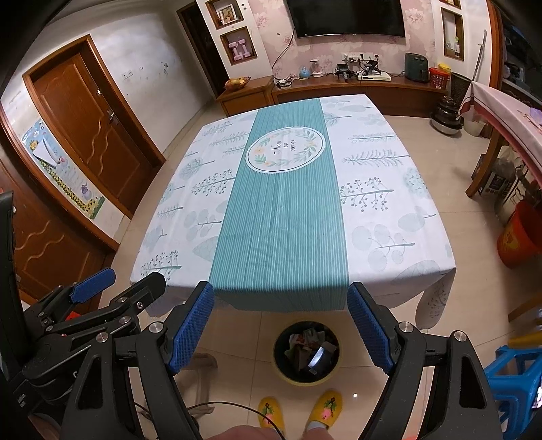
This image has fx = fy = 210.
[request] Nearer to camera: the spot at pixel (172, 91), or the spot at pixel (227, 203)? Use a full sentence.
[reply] Between the spot at pixel (227, 203) and the spot at pixel (172, 91), the nearer to the camera turns out to be the spot at pixel (227, 203).
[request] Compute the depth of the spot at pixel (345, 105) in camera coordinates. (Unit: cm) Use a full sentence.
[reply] From the look of it, the spot at pixel (345, 105) is 55.9 centimeters from the camera.
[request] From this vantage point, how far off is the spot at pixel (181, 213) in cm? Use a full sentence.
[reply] The spot at pixel (181, 213) is at a depth of 45.7 centimeters.
